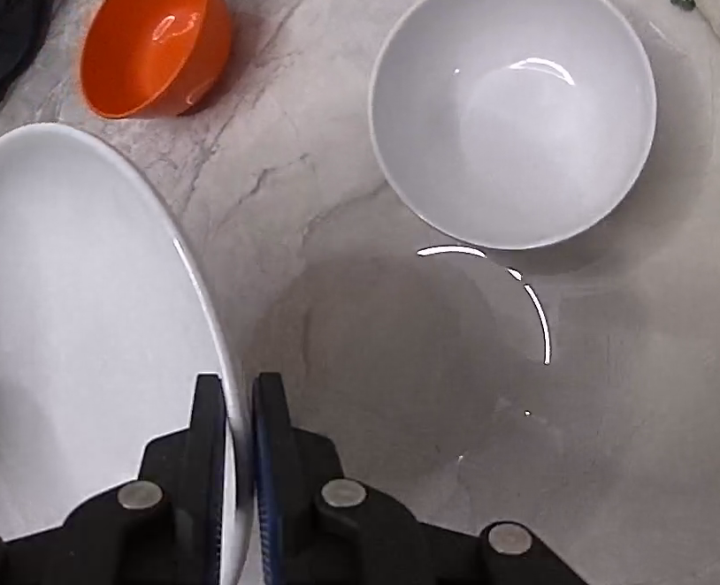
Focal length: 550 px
Quick one: depth of the white bowl at (513, 117)? [inches] Format: JSON
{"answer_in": 9}
